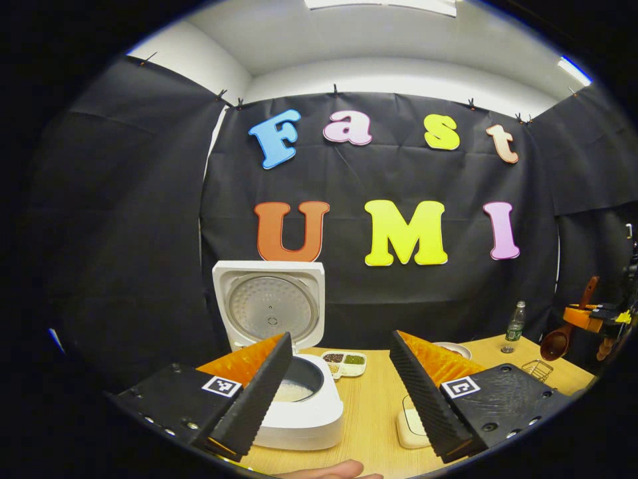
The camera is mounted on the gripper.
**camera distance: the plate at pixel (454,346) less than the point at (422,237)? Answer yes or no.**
Yes.

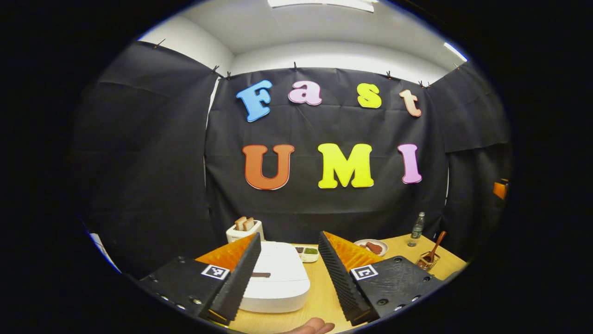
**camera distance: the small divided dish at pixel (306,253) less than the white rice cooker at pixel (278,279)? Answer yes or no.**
No.

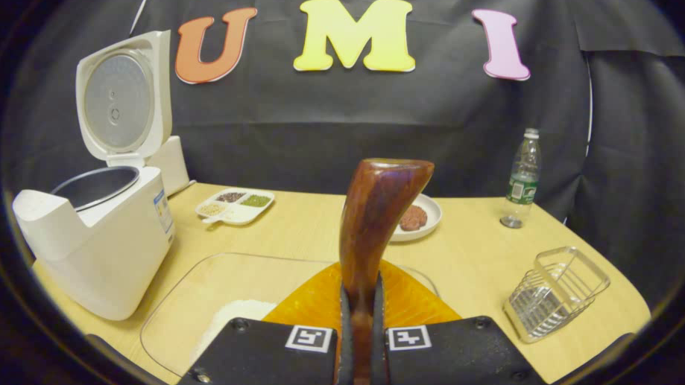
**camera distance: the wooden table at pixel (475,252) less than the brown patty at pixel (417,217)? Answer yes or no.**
Yes.

